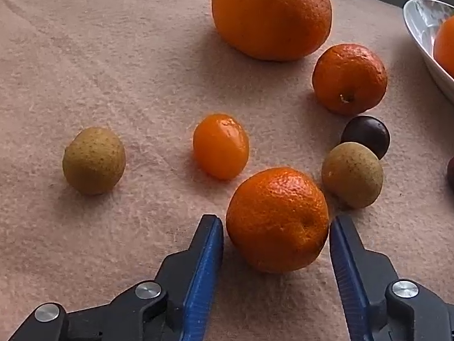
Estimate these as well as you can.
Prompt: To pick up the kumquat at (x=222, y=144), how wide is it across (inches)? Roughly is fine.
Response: 1 in

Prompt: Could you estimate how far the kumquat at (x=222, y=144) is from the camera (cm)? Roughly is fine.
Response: 14 cm

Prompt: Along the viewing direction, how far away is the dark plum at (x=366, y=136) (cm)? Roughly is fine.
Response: 17 cm

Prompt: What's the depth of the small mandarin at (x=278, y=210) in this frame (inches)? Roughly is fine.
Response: 4 in

